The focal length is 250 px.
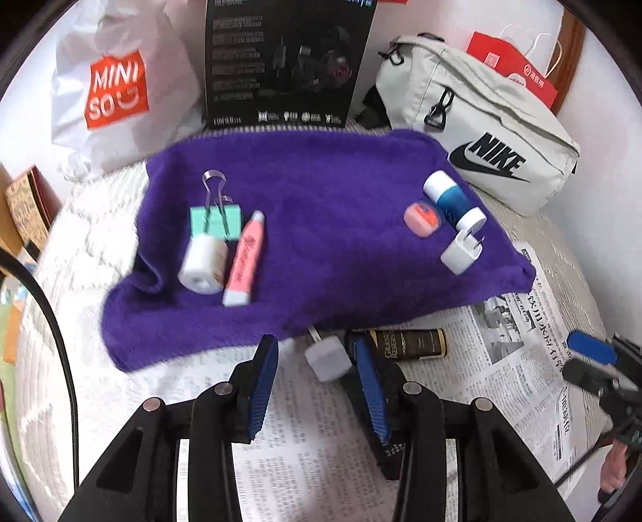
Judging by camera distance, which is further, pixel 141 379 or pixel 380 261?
pixel 380 261

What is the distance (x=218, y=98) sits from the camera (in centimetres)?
25.0

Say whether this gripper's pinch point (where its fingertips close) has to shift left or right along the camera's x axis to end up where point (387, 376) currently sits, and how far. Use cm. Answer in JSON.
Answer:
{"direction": "right", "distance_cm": 2.7}

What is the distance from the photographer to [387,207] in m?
0.235

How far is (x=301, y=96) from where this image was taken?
0.277m

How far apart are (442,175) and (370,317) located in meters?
0.191

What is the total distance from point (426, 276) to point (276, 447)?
0.174m

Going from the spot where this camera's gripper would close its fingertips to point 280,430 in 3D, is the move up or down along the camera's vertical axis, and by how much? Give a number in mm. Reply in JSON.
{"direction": "down", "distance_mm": 56}

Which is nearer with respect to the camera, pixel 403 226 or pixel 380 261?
pixel 380 261

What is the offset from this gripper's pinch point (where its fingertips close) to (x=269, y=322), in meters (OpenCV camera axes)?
(-0.026, -0.011, 0.003)

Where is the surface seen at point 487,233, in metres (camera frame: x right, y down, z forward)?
(0.185, -0.049, 0.218)

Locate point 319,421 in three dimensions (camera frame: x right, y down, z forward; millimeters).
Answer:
(2, 87, 134)

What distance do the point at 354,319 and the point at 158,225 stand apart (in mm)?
161

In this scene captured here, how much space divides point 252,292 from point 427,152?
280 millimetres

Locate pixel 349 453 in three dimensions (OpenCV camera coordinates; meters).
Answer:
(0.020, 0.107, 0.123)

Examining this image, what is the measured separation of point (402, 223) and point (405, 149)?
125 millimetres

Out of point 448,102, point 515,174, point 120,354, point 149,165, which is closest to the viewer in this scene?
point 120,354

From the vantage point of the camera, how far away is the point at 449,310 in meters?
0.188

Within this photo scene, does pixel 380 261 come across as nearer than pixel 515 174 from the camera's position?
Yes

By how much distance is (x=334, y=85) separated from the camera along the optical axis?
0.877 feet

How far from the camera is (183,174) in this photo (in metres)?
0.206

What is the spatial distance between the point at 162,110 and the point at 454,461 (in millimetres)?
440

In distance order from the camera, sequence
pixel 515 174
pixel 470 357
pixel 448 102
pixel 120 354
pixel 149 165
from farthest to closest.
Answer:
pixel 515 174 → pixel 448 102 → pixel 149 165 → pixel 470 357 → pixel 120 354

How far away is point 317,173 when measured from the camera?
0.249 meters

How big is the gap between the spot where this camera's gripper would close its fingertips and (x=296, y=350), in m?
0.031

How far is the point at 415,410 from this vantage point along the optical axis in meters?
0.067

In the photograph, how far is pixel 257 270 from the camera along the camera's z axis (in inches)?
6.97
